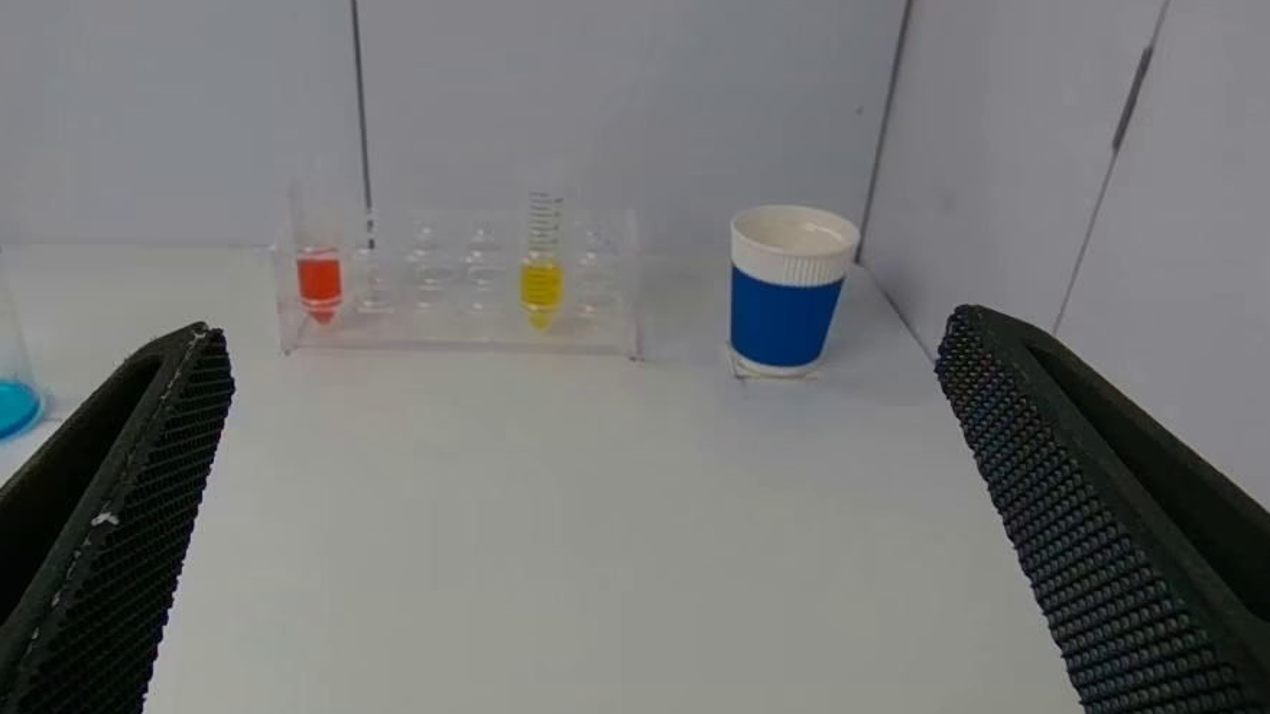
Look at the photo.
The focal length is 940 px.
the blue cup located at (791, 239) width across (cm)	6
